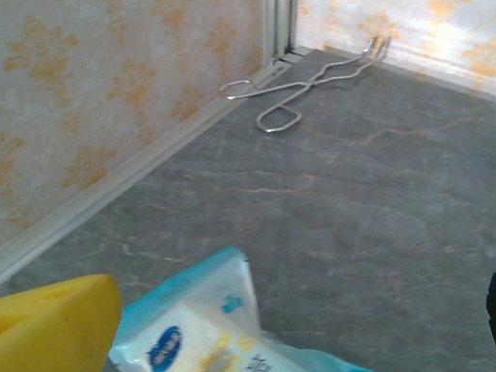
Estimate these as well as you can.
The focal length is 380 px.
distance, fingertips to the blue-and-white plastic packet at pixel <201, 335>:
14 cm
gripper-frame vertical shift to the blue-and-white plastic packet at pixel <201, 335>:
down by 11 cm
